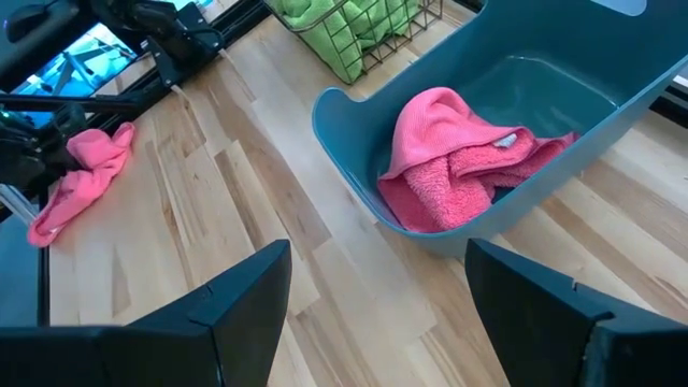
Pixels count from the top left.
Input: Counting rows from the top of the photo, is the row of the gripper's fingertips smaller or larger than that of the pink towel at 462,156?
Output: Larger.
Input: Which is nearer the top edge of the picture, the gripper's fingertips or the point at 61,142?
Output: The point at 61,142.
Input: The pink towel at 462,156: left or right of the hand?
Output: Right.
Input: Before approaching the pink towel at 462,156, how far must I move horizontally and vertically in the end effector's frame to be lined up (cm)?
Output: Right 9.2 cm; down 2.6 cm.
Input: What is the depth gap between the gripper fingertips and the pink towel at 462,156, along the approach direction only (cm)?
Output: Roughly 21.9 cm.
